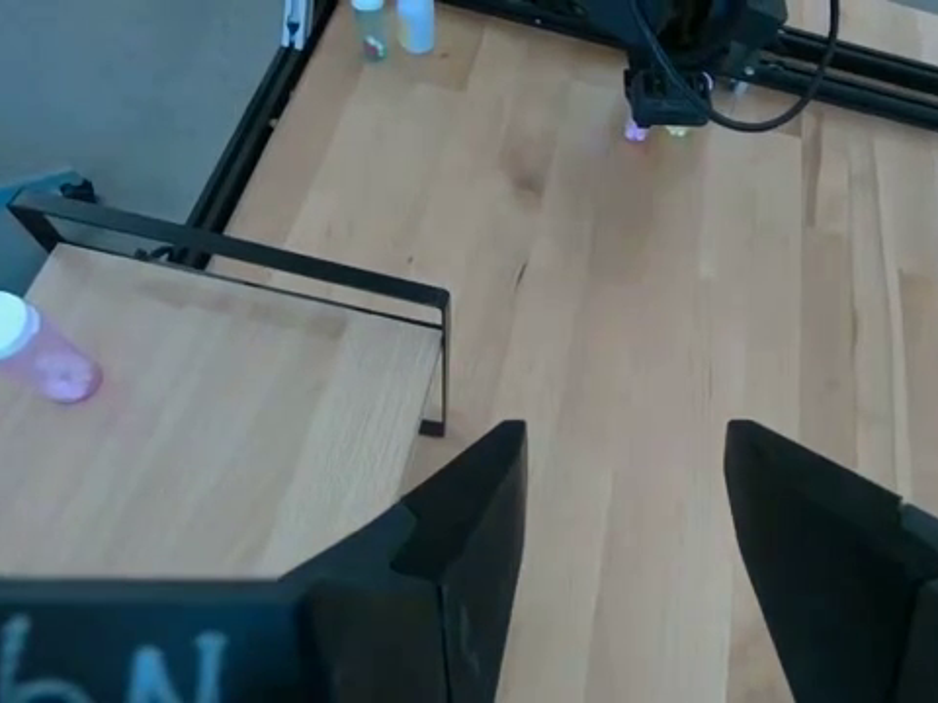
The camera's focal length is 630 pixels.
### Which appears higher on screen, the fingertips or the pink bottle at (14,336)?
the pink bottle at (14,336)

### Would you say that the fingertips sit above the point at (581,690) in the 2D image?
yes

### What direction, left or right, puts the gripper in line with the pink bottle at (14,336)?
left

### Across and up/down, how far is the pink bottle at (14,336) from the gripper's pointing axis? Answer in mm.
213 mm left / 23 mm down

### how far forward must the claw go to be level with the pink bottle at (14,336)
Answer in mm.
120 mm

